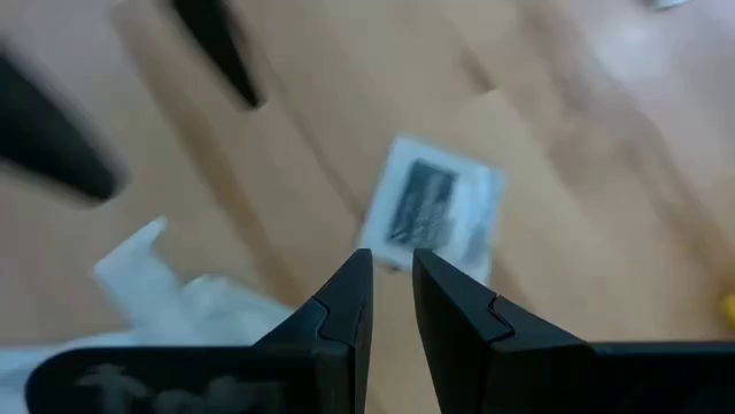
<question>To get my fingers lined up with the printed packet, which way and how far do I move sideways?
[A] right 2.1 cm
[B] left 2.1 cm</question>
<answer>[A]</answer>
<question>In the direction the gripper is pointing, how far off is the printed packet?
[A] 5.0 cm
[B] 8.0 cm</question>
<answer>[A]</answer>
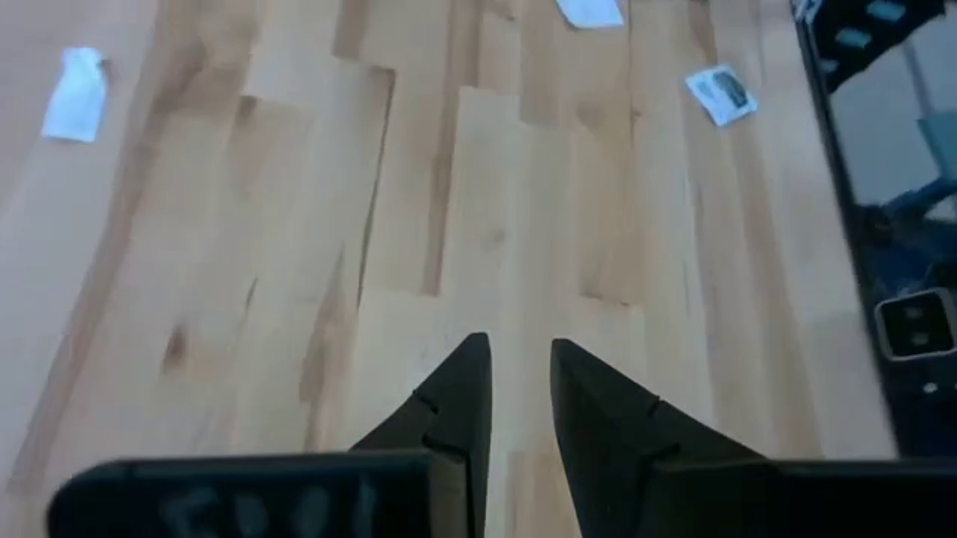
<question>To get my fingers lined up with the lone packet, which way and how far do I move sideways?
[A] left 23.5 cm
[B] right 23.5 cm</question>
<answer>[A]</answer>
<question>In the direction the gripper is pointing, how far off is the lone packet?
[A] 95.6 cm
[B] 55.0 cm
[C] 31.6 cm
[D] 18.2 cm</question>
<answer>[D]</answer>
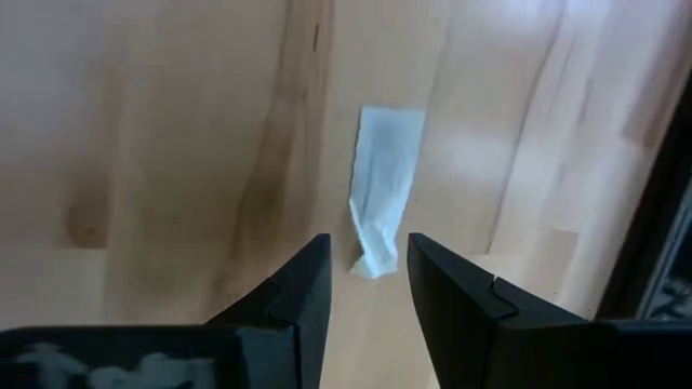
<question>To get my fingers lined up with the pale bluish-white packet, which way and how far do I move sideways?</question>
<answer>right 0.3 cm</answer>
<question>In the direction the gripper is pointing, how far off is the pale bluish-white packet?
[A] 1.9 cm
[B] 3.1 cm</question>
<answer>[A]</answer>
